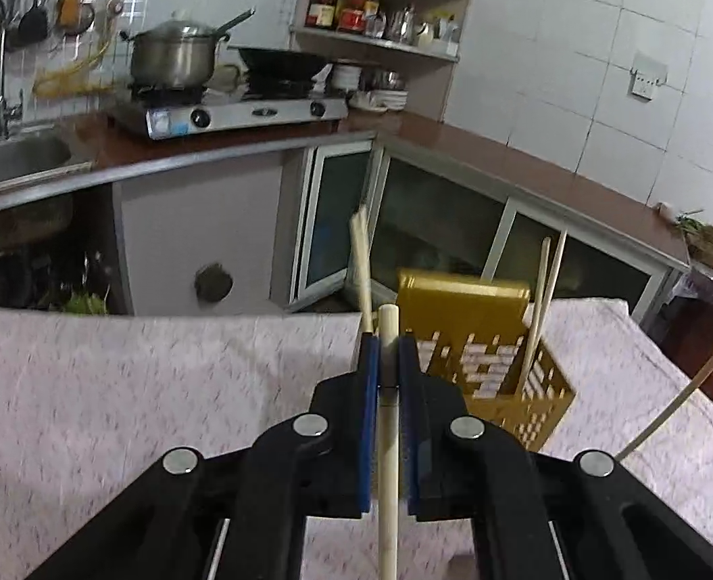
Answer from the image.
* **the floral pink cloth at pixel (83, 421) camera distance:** 0.302 m
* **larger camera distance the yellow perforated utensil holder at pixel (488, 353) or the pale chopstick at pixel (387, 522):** the yellow perforated utensil holder
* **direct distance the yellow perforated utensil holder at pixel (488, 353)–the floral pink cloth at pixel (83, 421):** 0.360 m
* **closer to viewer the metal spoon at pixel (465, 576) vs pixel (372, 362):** pixel (372, 362)
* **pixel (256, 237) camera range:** 1.300 m
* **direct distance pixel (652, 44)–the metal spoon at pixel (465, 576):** 1.767 m
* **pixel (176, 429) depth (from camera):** 0.328 m
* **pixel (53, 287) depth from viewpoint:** 1.113 m
